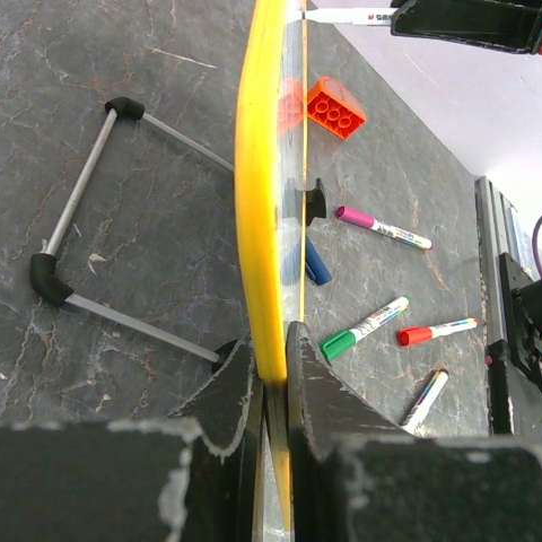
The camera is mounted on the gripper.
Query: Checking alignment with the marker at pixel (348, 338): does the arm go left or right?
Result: right
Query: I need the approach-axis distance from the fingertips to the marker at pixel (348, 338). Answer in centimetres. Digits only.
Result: 9.8
